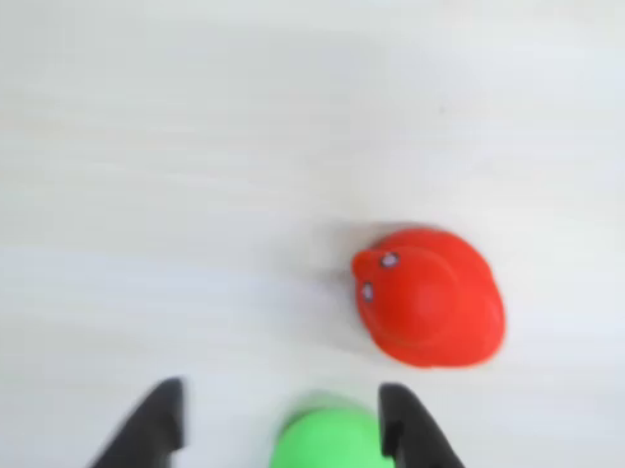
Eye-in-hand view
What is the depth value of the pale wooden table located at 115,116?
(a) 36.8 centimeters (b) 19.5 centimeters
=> (b)
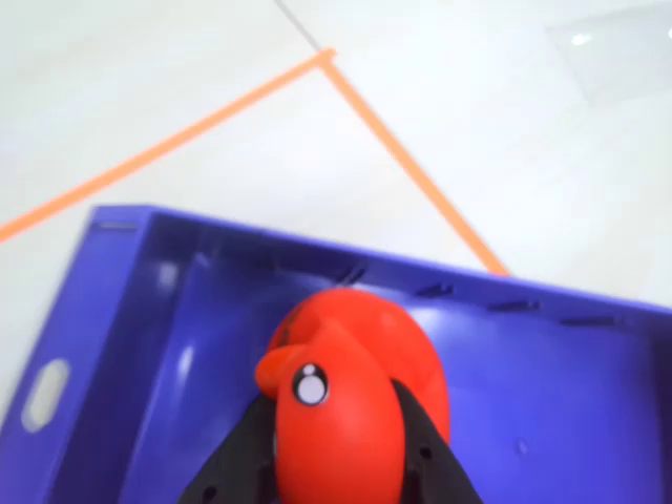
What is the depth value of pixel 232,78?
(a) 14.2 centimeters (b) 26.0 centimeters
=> (b)
